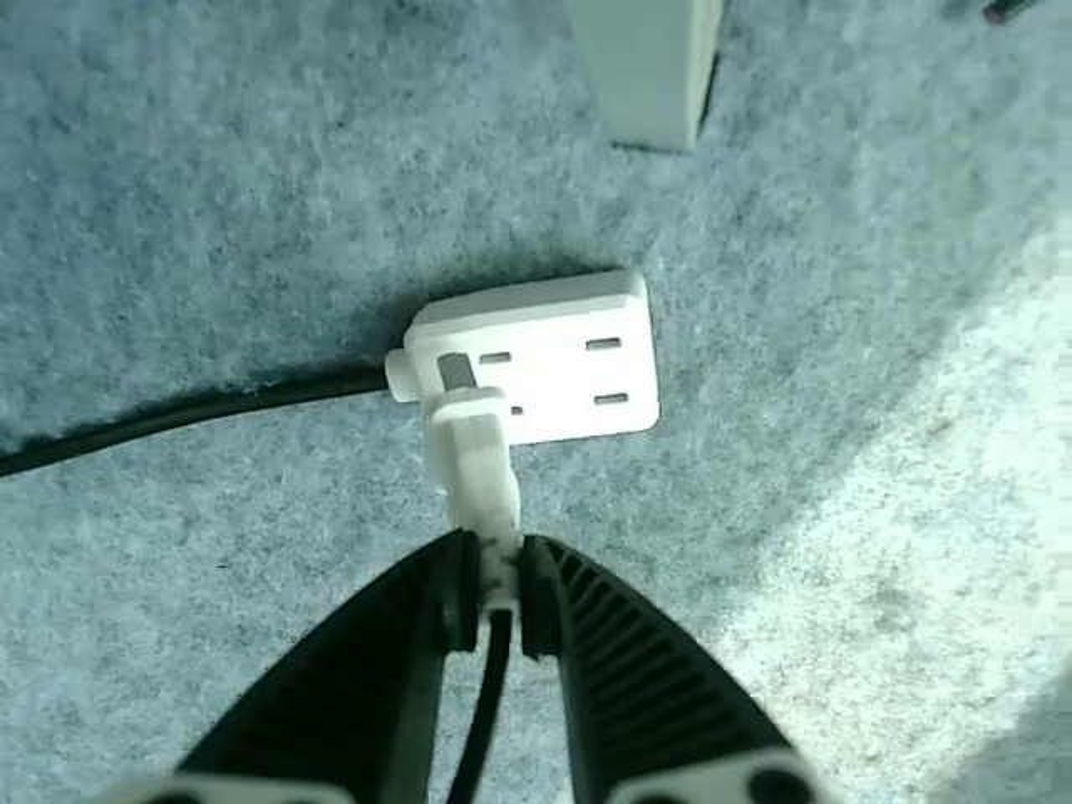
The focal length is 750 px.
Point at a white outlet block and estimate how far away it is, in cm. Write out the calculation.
Position in the image: (563, 344)
Edge pixels: (388, 382), (652, 347)
Size in the image = sqrt((652 - 388)^2 + (382 - 347)^2) = 266 px
True size: about 5.6 cm
Depth = focal length * true size / size in the image = 750 * 5.6 / 266 = 15.8 cm
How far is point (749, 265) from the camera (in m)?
0.156
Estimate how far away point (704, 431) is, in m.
0.173
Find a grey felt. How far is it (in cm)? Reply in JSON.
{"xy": [243, 185], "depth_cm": 15.4}
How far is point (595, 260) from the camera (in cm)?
15.7
